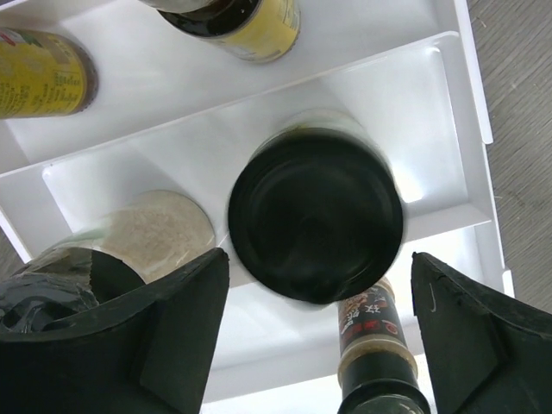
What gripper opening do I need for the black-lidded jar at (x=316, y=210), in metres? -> roughly 0.059 metres
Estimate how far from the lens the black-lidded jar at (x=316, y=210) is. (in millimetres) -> 121 millimetres or so.
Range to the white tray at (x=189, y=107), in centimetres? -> Depth: 22.2 centimetres.
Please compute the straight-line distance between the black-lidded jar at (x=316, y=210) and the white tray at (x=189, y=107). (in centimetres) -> Roughly 14.2 centimetres.
